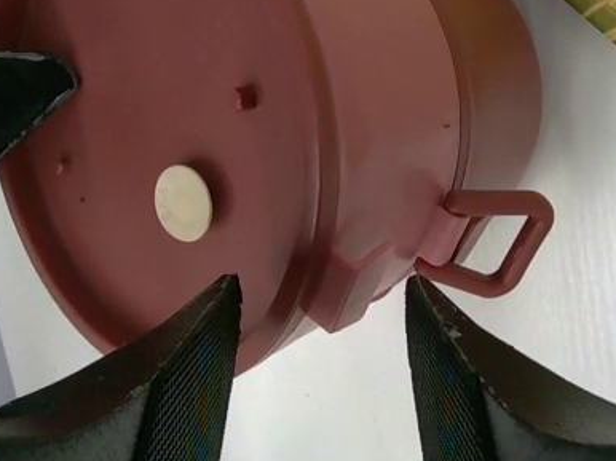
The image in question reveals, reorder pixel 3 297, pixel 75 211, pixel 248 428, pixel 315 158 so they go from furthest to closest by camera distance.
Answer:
pixel 3 297
pixel 248 428
pixel 75 211
pixel 315 158

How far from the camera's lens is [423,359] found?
0.130m

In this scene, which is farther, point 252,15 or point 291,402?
point 291,402

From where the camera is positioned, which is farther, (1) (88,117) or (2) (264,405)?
(2) (264,405)

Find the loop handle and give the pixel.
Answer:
(495,241)

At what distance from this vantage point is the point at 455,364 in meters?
0.099

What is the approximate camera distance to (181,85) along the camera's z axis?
168mm

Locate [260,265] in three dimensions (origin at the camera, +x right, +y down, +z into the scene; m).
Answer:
(-0.012, 0.009, 0.162)

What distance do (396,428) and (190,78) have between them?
257 millimetres

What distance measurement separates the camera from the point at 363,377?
1.192 feet

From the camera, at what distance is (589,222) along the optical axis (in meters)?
0.261

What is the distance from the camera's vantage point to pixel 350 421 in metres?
0.378

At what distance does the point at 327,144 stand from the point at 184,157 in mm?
53

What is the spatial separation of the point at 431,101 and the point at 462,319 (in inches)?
2.91

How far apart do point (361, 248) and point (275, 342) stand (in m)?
0.033

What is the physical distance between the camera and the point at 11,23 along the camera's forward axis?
20.2cm

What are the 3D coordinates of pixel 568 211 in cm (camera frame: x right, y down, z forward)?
(11.3, -0.8, 26.5)

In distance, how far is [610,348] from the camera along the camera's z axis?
0.882 ft
